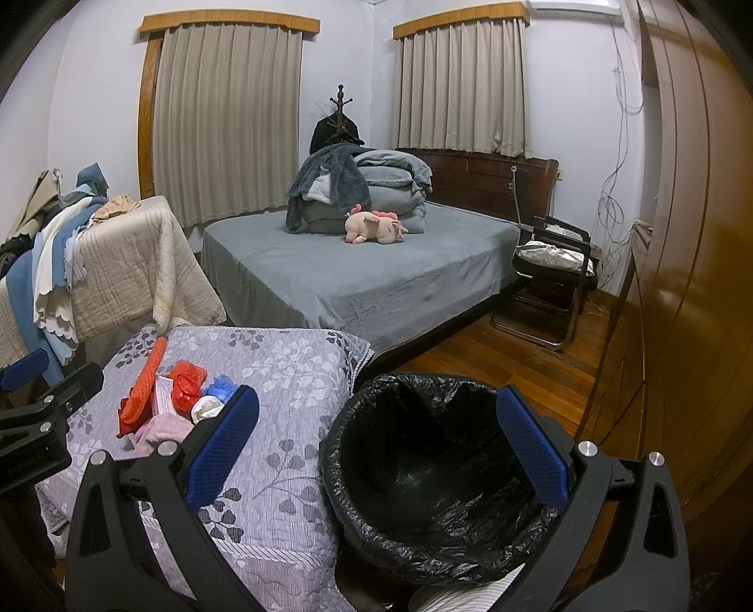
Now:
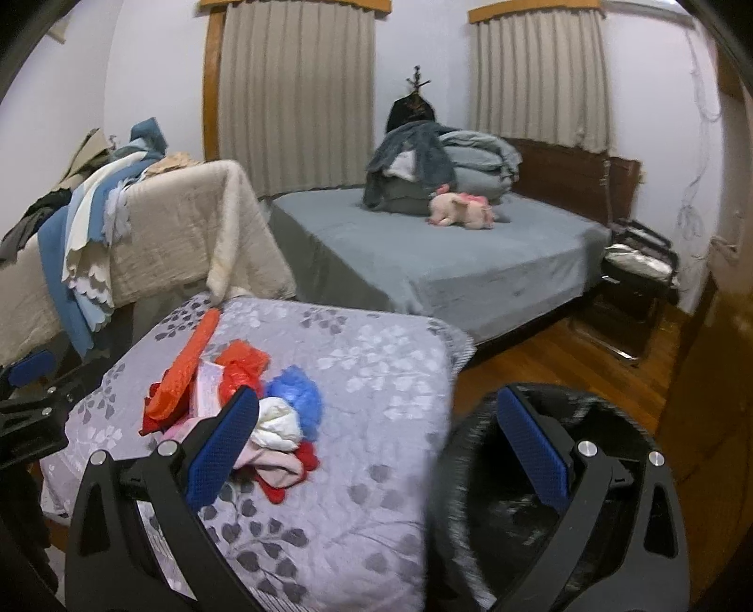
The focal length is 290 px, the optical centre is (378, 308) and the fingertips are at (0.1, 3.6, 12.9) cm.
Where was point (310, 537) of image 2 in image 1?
[242, 493]
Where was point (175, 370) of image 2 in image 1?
[139, 385]
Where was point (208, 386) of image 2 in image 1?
[164, 393]
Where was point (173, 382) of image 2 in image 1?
[139, 394]
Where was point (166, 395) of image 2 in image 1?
[136, 403]
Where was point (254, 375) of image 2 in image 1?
[195, 383]
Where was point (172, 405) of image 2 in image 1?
[139, 411]
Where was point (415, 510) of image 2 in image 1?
[312, 469]
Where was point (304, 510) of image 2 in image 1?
[237, 475]
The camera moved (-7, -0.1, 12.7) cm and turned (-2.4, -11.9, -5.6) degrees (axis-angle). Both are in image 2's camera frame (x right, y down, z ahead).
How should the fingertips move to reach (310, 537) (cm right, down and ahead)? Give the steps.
Same point in image 1: (242, 493)
Lens distortion: too large to triangulate
Depth by eye ≈ 19.9 cm
Right of the camera ≈ -6.3 cm
Down from the camera ≈ 21.1 cm
Offset = (right, down, depth) - fingertips = (-6.3, 21.1, 19.9) - (0.1, 3.6, 12.9) = (-6.4, 17.5, 7.0) cm
Would closing now pinch that exact spot? no
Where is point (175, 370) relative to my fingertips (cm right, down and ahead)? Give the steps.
Same point in image 1: (139, 385)
Lens distortion: too large to triangulate
Depth by eye ≈ 24.3 cm
Right of the camera ≈ -21.4 cm
Down from the camera ≈ 6.5 cm
Offset = (right, down, depth) - fingertips = (-21.4, 6.5, 24.3) - (0.1, 3.6, 12.9) = (-21.5, 2.9, 11.4) cm
Would closing now pinch that exact spot? no
